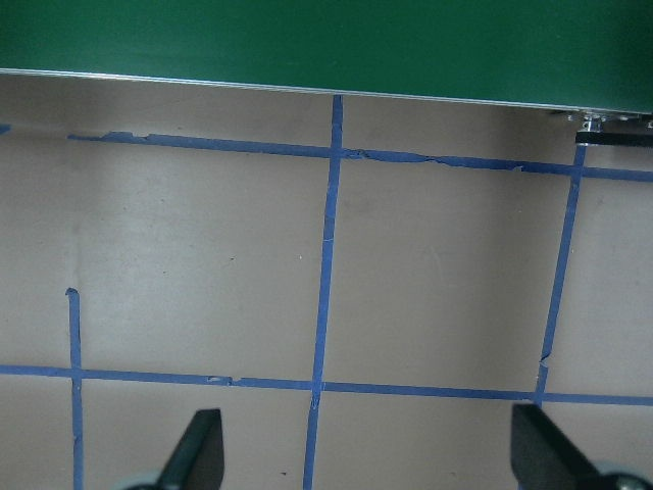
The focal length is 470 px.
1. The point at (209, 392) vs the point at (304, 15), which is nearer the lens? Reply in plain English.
The point at (304, 15) is nearer.
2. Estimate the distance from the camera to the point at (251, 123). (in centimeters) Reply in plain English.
The camera is 44.5 cm from the point at (251, 123).
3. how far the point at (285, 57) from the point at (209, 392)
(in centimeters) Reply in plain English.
33.8 cm
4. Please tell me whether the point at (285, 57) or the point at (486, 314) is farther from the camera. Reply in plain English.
The point at (486, 314) is deeper.
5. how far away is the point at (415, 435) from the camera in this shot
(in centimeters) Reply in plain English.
The depth is 51.3 cm.
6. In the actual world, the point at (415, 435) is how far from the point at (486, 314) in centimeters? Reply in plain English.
It comes to 15.2 cm.
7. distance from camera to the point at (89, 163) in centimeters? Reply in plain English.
The point at (89, 163) sits about 44.6 cm away.
